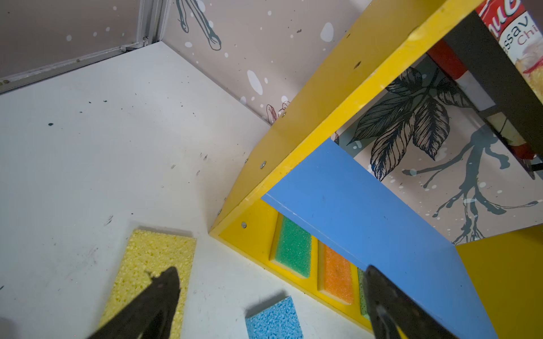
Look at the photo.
Without any mirroring error, which side of the gripper does the yellow sponge at <155, 251> show up on in the camera image, left or right?
left
In the camera's image, would moving the yellow sponge at <155, 251> straight to the left head it toward the orange sponge at <334, 283>?
no
